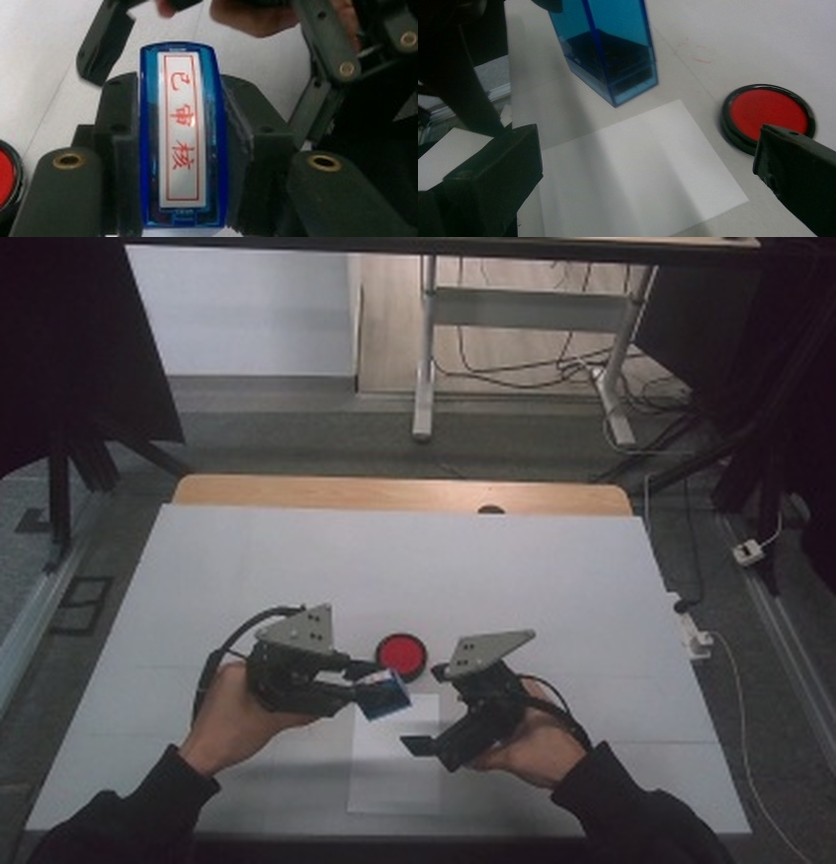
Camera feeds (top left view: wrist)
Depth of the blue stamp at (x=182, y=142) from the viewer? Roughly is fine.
4 inches

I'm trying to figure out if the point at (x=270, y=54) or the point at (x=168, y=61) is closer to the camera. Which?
the point at (x=168, y=61)

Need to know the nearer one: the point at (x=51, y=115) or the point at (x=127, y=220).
the point at (x=127, y=220)

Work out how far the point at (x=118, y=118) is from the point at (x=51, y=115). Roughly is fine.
8 inches

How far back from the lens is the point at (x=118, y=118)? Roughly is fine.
4 inches

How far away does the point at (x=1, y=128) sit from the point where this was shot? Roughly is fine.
10 inches

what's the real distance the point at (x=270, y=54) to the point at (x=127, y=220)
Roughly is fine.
11 inches

